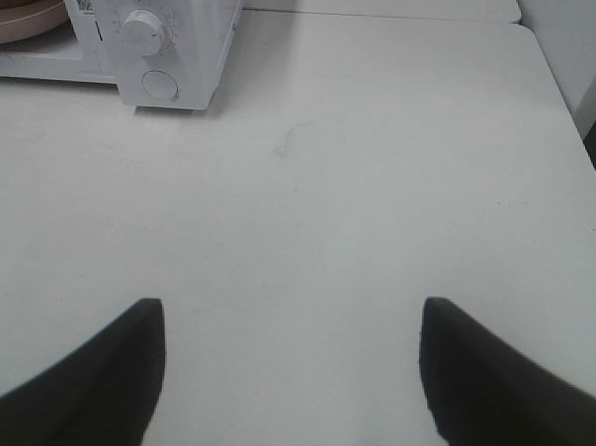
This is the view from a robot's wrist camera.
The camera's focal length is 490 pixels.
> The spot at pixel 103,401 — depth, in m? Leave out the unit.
0.082
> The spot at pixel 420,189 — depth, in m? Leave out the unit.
0.470
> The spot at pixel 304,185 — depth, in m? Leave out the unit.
0.473
